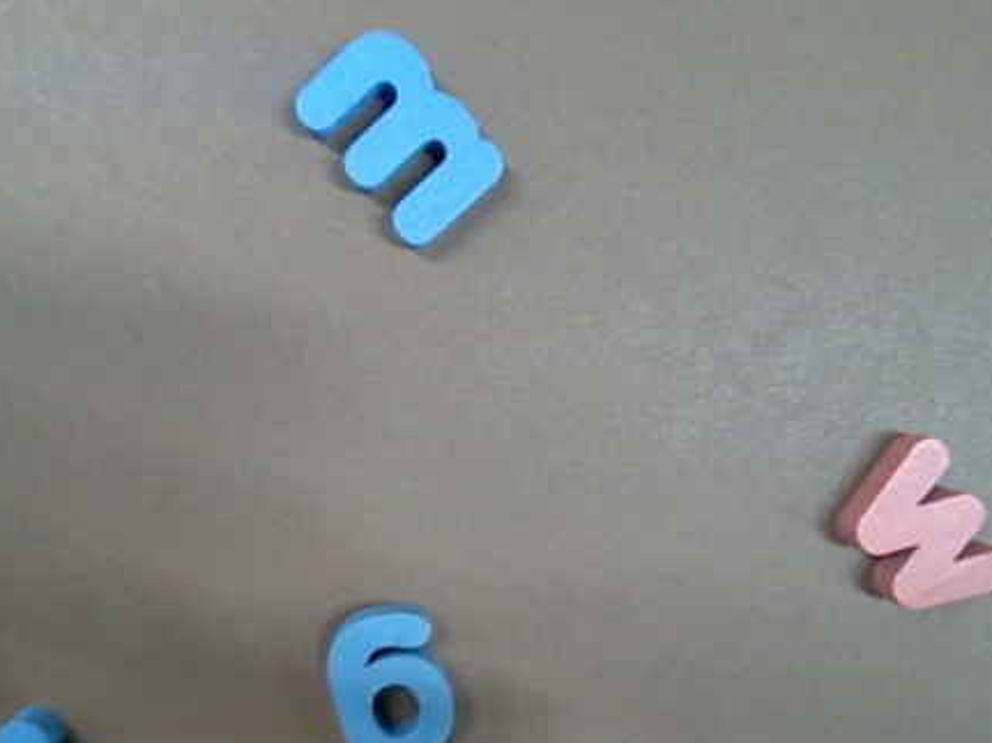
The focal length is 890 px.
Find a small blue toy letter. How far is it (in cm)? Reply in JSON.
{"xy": [420, 120], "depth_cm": 16.5}
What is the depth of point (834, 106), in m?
0.170
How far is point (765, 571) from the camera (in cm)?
18.4
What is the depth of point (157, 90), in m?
0.172
